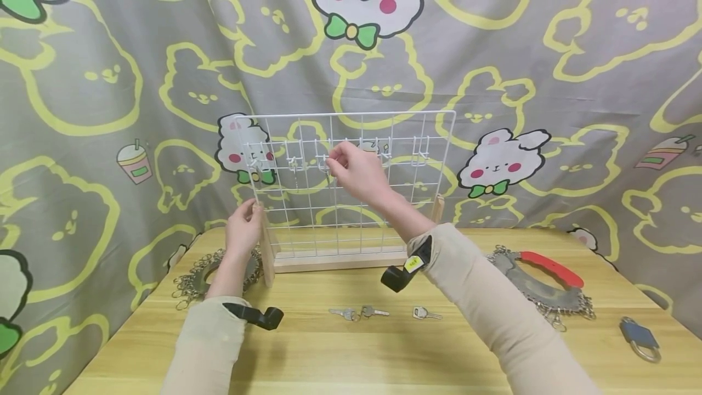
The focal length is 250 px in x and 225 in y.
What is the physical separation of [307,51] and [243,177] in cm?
35.2

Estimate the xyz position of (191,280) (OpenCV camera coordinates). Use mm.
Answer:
(-336, 191, 537)

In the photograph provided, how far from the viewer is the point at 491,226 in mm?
706

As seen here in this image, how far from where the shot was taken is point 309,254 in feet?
1.926

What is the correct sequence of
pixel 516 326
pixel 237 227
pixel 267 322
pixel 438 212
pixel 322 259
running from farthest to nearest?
1. pixel 322 259
2. pixel 438 212
3. pixel 237 227
4. pixel 267 322
5. pixel 516 326

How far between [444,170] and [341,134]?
258 mm

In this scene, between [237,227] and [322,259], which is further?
[322,259]

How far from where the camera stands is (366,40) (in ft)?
1.578

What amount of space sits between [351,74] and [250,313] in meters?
0.493

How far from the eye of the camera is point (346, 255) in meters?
0.583

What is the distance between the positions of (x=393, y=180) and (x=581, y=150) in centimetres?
40.7

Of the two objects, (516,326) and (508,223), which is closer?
(516,326)

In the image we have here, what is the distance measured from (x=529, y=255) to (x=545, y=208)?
0.163m

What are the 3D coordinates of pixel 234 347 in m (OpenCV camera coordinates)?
(-0.143, 0.203, 0.313)

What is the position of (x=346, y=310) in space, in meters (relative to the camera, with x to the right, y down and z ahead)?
(-0.008, 0.236, 0.485)

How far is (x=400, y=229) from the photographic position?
31.7cm

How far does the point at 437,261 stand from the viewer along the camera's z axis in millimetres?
277

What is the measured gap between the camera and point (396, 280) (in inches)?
11.56

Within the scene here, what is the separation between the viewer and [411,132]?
56.5 cm

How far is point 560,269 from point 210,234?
0.848 meters

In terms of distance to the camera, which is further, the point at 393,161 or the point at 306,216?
the point at 306,216

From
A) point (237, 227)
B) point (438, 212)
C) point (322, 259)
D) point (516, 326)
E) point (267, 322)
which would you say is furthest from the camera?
point (322, 259)

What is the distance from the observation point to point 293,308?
48.8 cm
